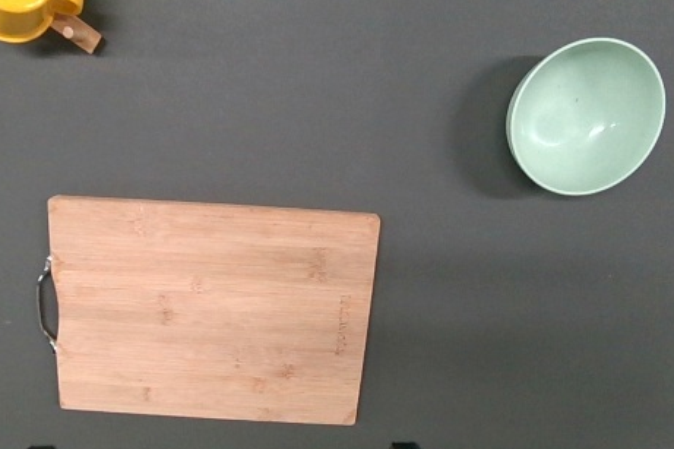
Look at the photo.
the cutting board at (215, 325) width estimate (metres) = 0.33
